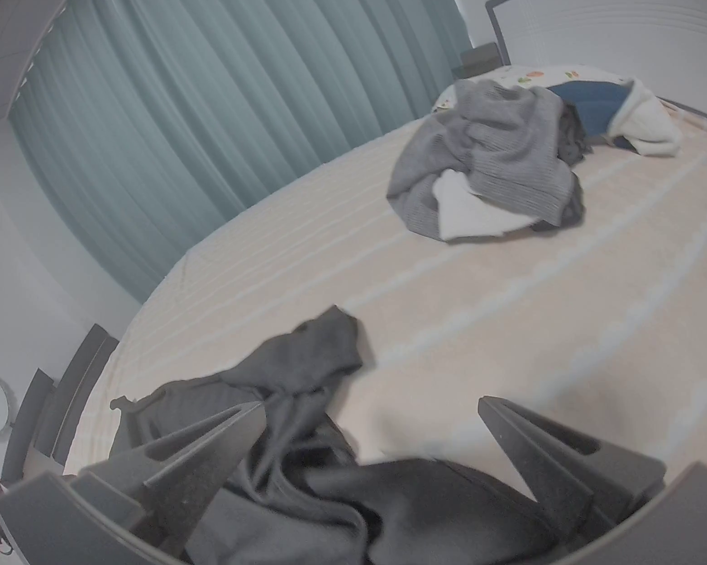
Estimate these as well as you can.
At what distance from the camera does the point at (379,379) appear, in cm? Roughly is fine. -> about 17 cm
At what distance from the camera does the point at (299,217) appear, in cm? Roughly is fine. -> about 55 cm
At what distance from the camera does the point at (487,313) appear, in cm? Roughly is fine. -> about 16 cm
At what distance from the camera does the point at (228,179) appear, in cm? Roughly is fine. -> about 131 cm
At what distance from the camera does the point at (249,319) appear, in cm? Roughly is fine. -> about 32 cm
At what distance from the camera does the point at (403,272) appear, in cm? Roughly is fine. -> about 24 cm
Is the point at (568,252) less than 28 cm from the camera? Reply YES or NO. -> YES
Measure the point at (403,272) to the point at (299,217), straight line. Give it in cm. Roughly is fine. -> about 39 cm
